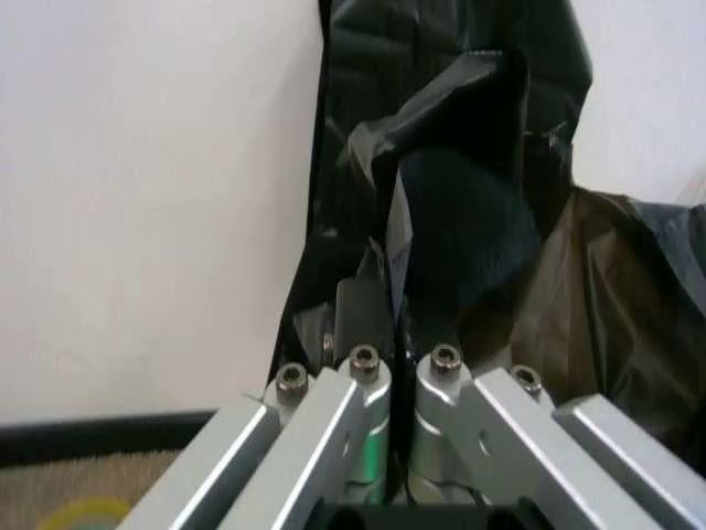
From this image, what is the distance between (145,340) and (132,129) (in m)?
0.193

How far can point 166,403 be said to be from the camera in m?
0.476

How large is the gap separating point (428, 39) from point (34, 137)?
37.5 cm

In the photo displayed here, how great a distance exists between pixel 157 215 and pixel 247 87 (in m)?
0.142

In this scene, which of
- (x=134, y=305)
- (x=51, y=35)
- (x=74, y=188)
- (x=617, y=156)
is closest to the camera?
(x=51, y=35)

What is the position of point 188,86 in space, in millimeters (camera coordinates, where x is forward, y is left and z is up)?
(342, 159, 133)

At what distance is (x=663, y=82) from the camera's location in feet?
1.587

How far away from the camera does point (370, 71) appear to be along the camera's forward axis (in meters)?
0.342

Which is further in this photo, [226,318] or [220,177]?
[226,318]

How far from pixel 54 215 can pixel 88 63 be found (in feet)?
0.404

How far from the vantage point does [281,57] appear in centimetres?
35.4

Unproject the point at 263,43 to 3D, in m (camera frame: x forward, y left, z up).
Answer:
(0.346, 0.087, 0.165)

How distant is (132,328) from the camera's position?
1.388ft

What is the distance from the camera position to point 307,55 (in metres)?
0.360

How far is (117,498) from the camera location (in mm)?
445

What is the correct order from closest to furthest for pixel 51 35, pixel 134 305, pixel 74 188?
pixel 51 35, pixel 74 188, pixel 134 305

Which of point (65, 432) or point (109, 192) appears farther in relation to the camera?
point (65, 432)

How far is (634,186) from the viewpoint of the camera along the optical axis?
1.779 feet

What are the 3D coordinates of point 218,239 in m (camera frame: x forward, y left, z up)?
(0.409, 0.153, 0.027)

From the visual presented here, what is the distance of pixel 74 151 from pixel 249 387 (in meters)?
0.291

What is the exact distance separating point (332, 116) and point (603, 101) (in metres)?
0.377

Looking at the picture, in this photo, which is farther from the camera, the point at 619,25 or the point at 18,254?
the point at 619,25

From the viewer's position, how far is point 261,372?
49.9 cm
